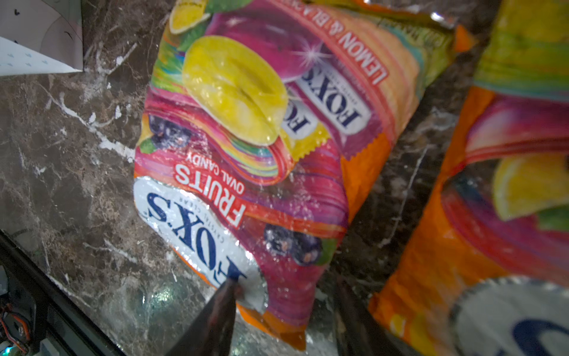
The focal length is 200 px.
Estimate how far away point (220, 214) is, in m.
0.091
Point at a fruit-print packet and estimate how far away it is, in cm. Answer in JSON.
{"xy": [285, 92], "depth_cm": 6.9}
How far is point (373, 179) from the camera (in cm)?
7.5
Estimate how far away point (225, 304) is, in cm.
8.0
